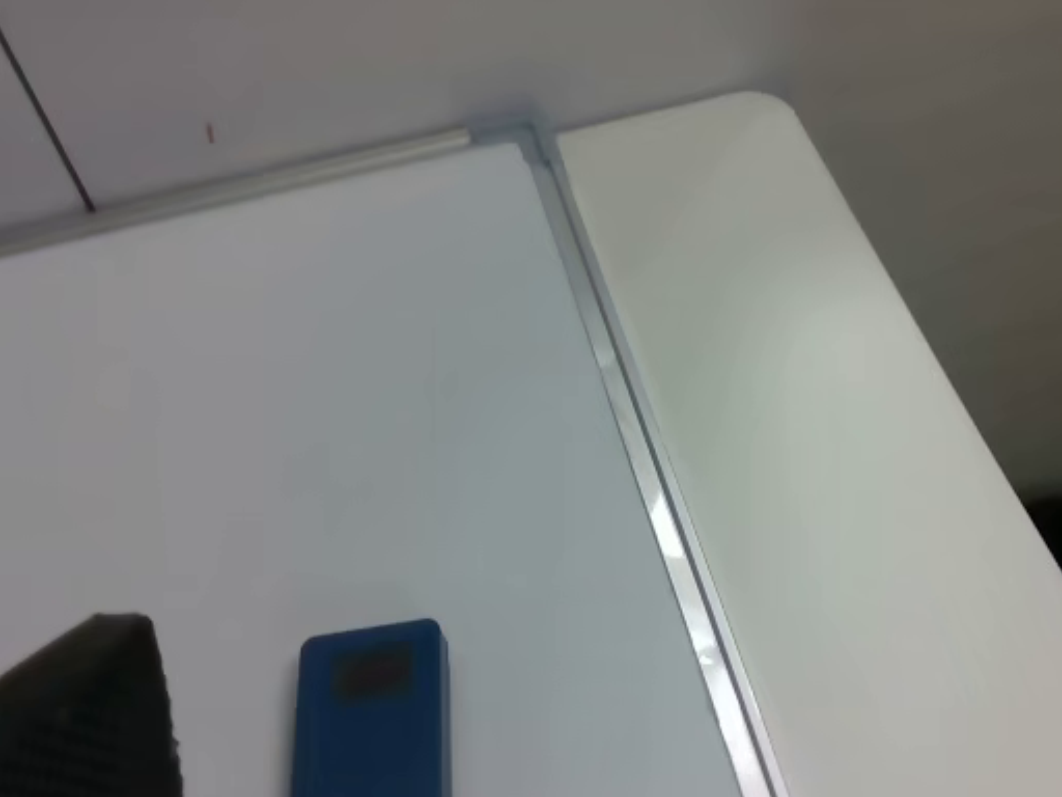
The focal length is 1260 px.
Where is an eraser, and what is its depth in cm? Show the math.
Location: (374, 771)
Edges: (293, 762), (449, 762)
Apparent size = 449 - 293 = 156 px
Physical size ≈ 5.6 cm
Depth = focal length × physical size / apparent size = 1260 × 5.6 / 156 = 45.2 cm
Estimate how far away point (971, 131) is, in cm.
82.4
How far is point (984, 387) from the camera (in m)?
1.073
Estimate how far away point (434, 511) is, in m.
0.555
